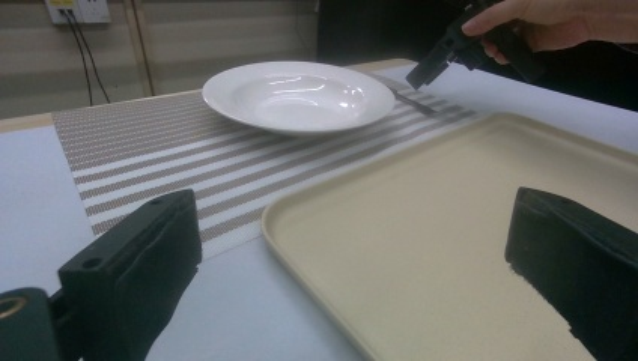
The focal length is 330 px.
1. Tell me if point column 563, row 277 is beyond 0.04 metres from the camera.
yes
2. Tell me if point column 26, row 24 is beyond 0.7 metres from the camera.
yes
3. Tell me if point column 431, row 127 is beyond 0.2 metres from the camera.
yes
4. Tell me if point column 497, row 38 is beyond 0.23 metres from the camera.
yes
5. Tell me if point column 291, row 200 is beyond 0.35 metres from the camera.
no
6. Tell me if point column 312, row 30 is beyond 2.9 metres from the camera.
no
